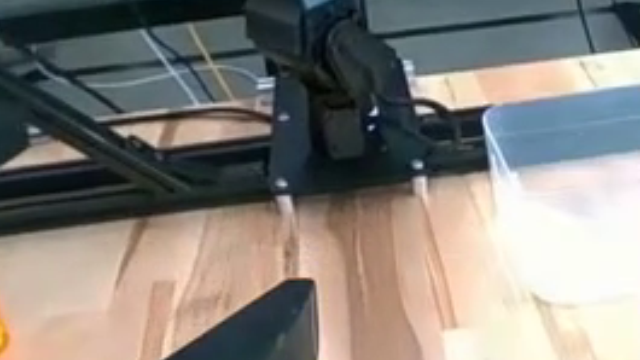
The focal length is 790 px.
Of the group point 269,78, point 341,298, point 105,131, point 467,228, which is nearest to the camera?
point 341,298

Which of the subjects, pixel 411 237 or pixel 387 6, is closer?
pixel 411 237

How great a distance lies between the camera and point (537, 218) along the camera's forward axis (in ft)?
1.478

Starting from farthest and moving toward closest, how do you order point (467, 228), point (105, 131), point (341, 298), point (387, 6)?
1. point (387, 6)
2. point (105, 131)
3. point (467, 228)
4. point (341, 298)

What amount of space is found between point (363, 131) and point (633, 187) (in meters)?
0.212

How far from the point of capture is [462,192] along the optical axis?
1.943 feet

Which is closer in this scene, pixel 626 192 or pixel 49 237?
pixel 626 192

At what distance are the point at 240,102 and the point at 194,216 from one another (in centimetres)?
17.1

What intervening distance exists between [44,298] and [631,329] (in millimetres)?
390

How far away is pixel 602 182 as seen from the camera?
1.891ft

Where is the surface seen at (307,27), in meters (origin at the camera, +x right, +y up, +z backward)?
(-0.007, 0.107, -0.554)

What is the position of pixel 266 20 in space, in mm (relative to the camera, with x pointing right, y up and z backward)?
(-36, 115, -571)

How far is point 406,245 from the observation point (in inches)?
21.64

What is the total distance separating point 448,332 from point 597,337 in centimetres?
9.0

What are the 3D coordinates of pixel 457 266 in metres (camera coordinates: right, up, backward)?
(0.094, -0.059, -0.524)

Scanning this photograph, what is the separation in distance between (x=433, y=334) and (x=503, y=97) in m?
0.304

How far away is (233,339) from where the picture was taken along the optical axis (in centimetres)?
8.6

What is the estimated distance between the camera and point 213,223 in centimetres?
60.8

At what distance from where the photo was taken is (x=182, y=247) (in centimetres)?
58.8

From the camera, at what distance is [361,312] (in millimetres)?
501

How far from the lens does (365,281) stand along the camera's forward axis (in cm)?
52.5

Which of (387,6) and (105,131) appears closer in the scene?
(105,131)

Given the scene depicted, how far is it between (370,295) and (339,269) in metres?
0.038
